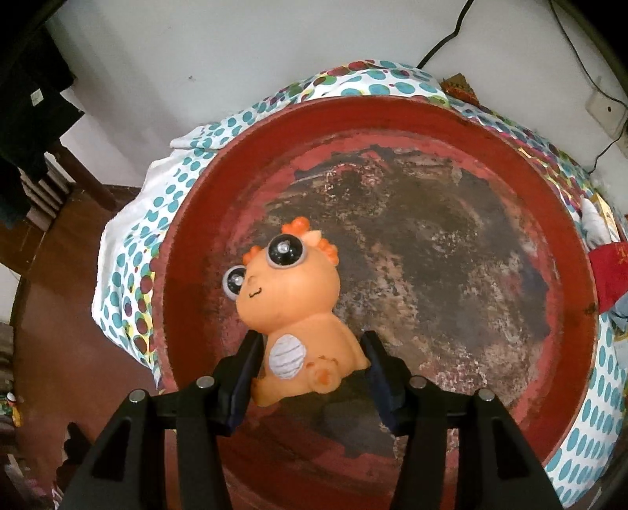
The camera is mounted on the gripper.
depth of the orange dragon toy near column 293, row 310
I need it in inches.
around 3.8 inches
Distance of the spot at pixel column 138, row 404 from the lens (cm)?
around 5.6 centimeters
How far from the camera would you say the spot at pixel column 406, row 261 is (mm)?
around 149 millimeters
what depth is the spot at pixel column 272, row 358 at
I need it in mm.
around 91 millimeters
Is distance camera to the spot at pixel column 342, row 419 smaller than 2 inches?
no
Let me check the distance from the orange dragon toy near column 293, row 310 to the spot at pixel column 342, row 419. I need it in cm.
around 7.5 centimeters
